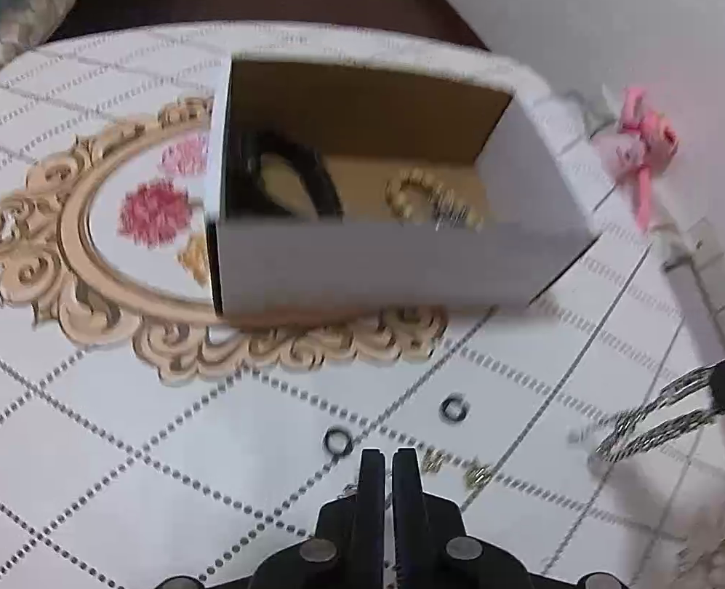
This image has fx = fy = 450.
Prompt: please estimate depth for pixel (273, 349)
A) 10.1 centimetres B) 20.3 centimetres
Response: B)

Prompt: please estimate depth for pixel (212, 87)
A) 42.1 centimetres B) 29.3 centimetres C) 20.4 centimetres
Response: B)

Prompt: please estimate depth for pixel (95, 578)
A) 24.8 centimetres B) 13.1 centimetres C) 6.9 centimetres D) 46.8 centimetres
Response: B)

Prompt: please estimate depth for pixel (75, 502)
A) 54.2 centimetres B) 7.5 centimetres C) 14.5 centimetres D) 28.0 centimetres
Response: C)

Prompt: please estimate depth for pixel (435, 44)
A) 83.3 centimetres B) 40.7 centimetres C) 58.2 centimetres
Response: B)

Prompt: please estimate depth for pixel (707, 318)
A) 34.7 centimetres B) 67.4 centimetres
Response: B)

